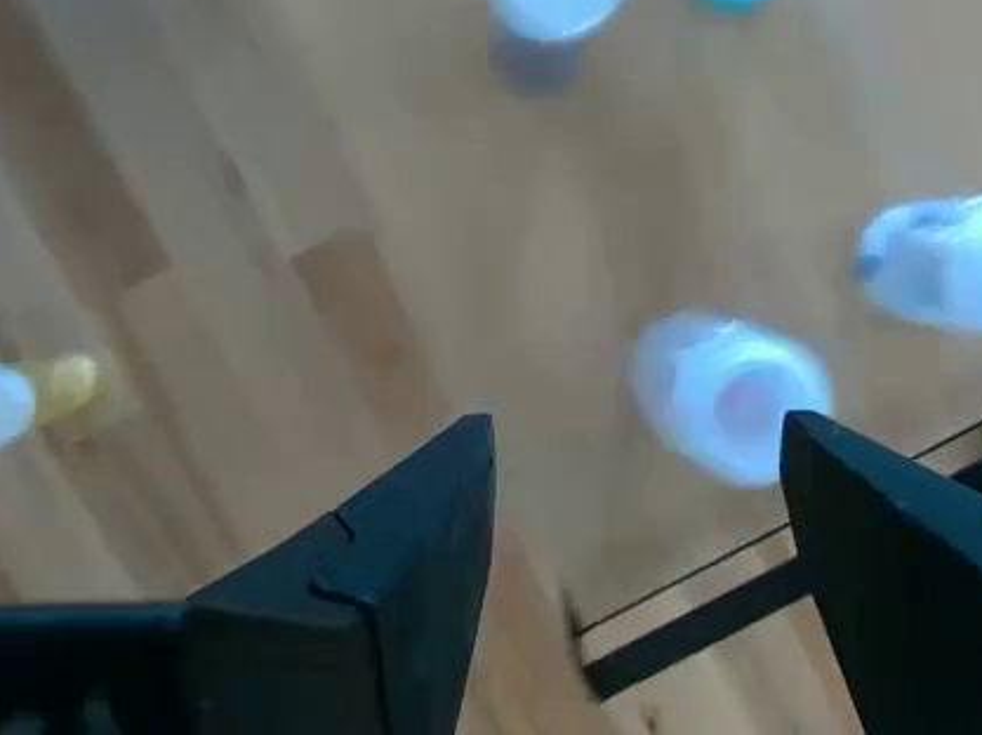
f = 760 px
How far forward along the gripper's axis does the yellowish bottle at (10, 396) sit relative to the gripper's fingertips?
[1] 5.9in
[2] 3.0in
[1] 5.9in

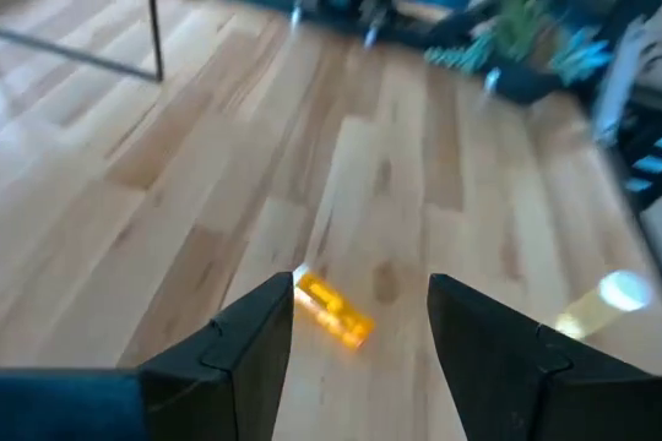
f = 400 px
How far forward along the gripper's axis does the yellowish bottle at (619, 295) sit relative to the gripper's fingertips?
[1] 5.2in
[2] 24.6in
[3] 11.3in
[1] 5.2in

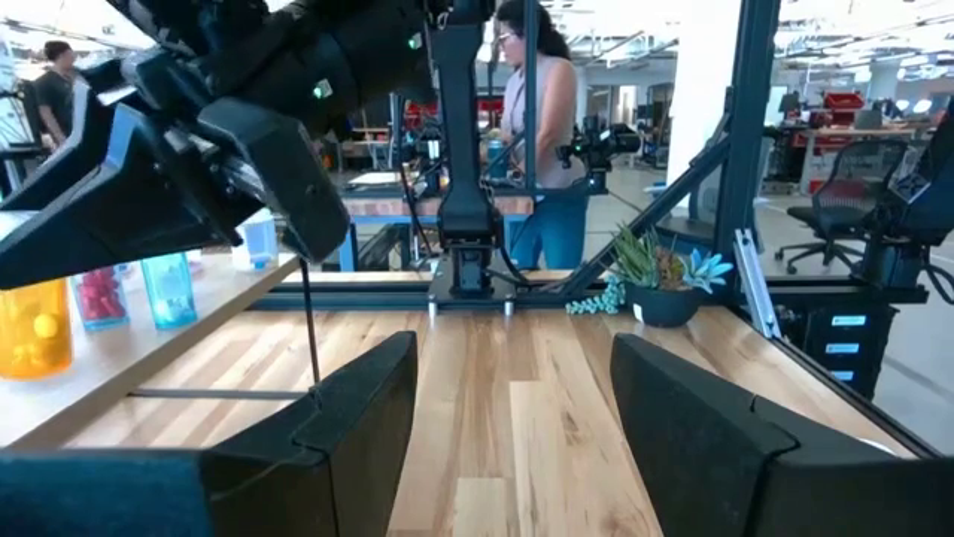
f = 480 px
How far forward along the gripper's axis does the yellowish bottle at (35, 308) sit relative to the gripper's fingertips?
[1] 3.6in
[2] 5.1in
[1] 3.6in

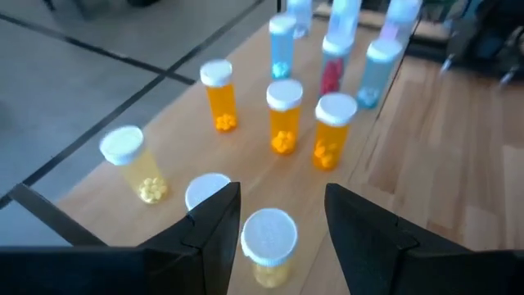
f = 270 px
How far forward along the gripper's axis does the yellowish medicine bottle at (336, 110) sit relative to the gripper's fingertips?
[1] 3.4in
[2] 2.3in
[3] 1.6in
[1] 3.4in

